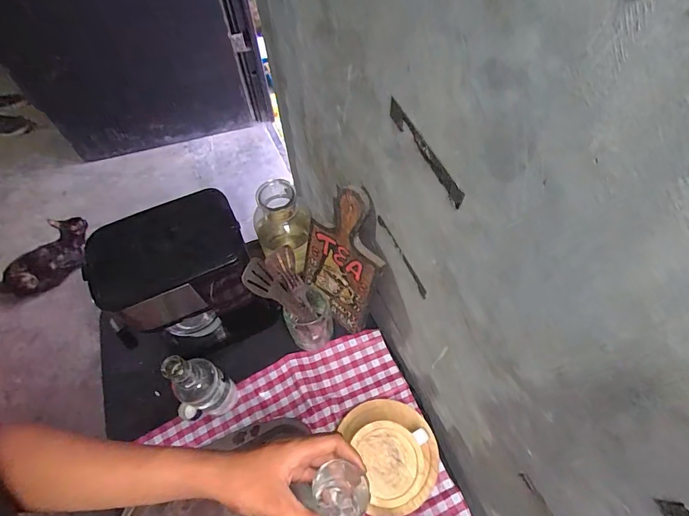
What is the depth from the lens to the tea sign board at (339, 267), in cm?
62.2
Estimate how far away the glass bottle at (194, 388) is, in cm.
57.9
